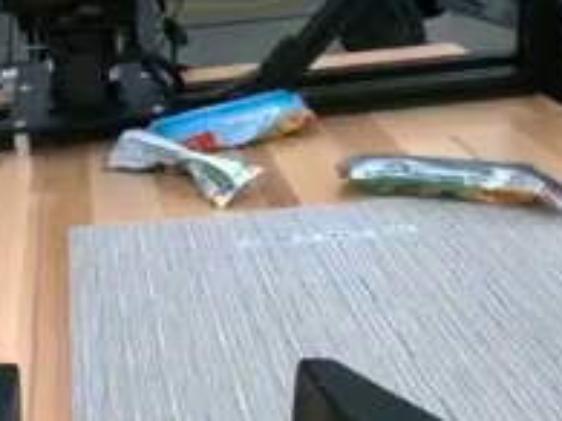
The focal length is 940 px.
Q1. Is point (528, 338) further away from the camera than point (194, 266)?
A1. Nope

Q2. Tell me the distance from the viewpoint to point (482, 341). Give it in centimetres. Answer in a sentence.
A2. As far as I can tell, point (482, 341) is 45.1 centimetres from the camera.

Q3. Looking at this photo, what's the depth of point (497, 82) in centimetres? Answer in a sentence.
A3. Point (497, 82) has a depth from the camera of 80.1 centimetres.

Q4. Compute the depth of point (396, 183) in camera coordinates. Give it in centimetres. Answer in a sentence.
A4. The distance from the camera to point (396, 183) comes out to 60.1 centimetres.

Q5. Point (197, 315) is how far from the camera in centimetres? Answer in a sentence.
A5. The z-distance from the camera to point (197, 315) is 47.3 centimetres.

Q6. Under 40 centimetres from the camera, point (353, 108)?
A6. Nope

